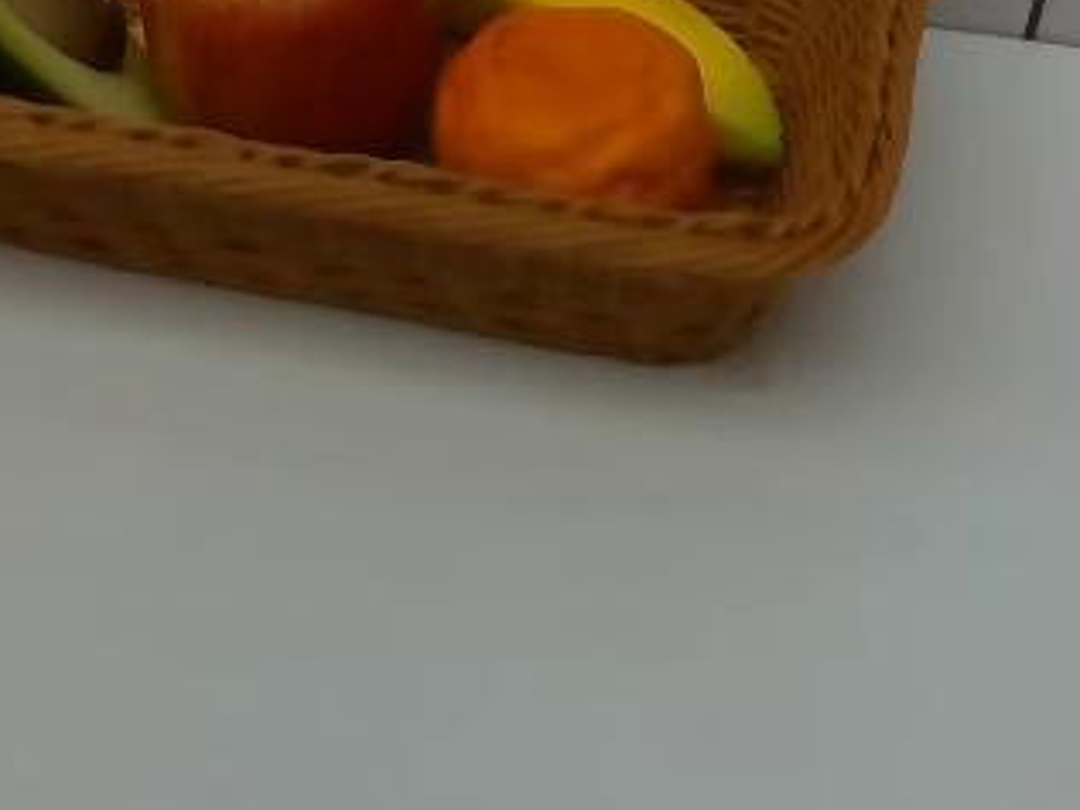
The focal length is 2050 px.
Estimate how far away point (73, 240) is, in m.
0.560
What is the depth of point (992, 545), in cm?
52.3
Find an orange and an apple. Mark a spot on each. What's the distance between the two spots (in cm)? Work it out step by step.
Orange: at (582, 104), depth ~ 52.5 cm
Apple: at (285, 1), depth ~ 52.5 cm
Gap across the image ~ 8.0 cm
Depth gap = 52.5 - 52.5 = 0.0 cm
Total distance = sqrt(gap across the image**2 + depth gap**2) = sqrt(8.0**2 + 0.0**2) = 8.0 cm
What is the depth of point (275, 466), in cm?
52.8
